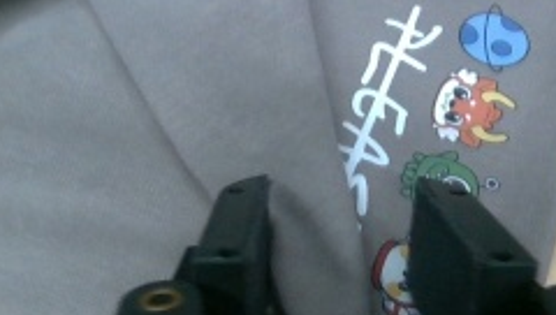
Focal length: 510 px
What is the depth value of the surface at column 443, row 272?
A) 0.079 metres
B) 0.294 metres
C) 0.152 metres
A) 0.079 metres
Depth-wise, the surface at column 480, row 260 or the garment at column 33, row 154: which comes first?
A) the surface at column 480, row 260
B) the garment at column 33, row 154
A) the surface at column 480, row 260
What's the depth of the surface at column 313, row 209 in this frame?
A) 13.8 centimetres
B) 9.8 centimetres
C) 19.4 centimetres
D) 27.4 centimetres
B) 9.8 centimetres
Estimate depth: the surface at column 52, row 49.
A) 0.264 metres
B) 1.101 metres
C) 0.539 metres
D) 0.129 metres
D) 0.129 metres
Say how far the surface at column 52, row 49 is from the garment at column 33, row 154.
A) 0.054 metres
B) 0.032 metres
B) 0.032 metres
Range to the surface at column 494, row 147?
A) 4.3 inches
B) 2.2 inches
A) 4.3 inches
